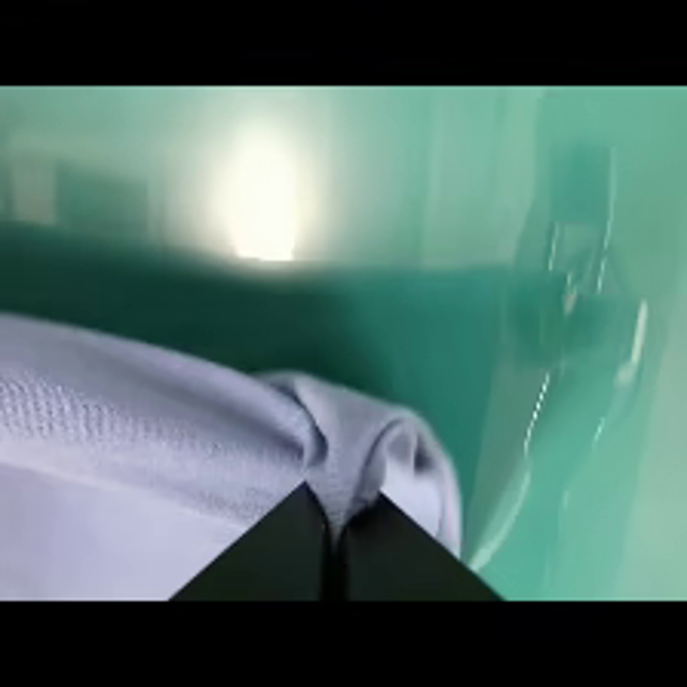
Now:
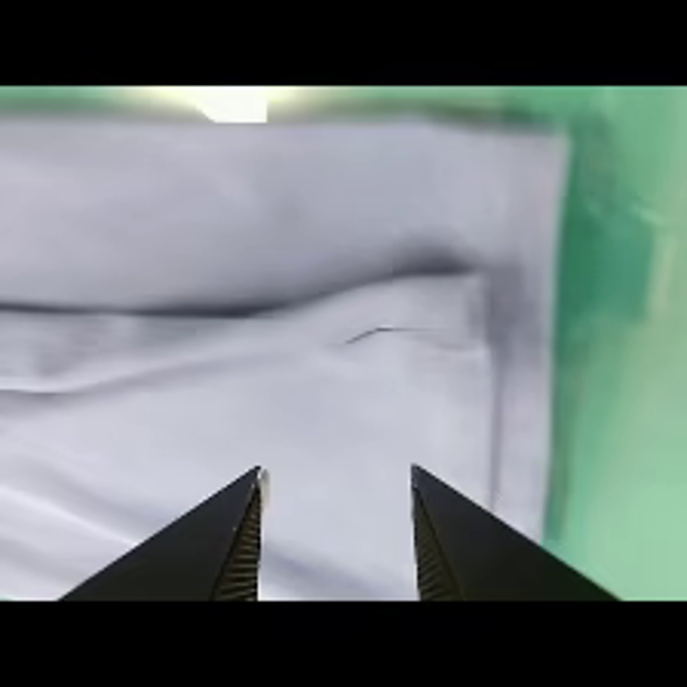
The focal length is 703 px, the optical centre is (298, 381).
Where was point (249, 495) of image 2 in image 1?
on the gripper
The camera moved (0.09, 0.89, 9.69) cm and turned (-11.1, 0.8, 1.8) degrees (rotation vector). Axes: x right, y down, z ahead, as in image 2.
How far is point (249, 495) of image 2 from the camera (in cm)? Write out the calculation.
Same point in image 1: it moves with the camera, so can't triangulate
Depth by eye ~ 14.8 cm
